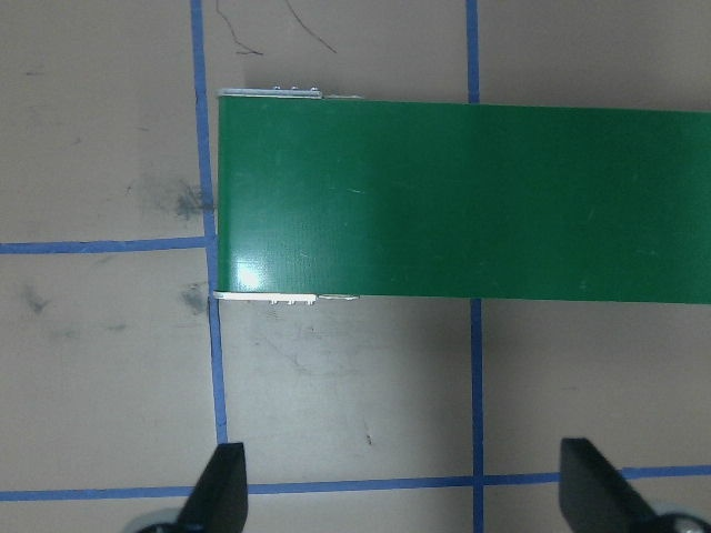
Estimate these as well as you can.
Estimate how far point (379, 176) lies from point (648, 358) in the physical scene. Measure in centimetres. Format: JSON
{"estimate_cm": 31.2}
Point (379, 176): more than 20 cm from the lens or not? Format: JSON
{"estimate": true}
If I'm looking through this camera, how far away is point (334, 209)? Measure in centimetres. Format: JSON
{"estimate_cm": 40.0}
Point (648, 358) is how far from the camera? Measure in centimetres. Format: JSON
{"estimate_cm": 48.3}
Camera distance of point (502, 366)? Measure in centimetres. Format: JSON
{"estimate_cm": 48.2}
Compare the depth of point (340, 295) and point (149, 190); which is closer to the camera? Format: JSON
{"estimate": "point (340, 295)"}
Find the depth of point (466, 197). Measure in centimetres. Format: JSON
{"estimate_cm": 40.1}
